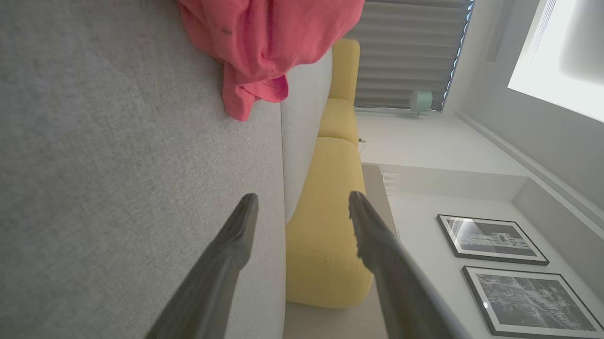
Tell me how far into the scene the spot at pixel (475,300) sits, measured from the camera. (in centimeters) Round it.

About 125 cm from the camera.

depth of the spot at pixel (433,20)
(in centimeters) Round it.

Somewhere near 296 cm.

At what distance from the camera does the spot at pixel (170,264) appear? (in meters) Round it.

0.15 m, roughly.

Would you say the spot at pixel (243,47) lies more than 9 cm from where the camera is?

Yes

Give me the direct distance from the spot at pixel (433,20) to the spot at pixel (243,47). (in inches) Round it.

155 in or so.

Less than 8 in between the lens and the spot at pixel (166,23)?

Yes

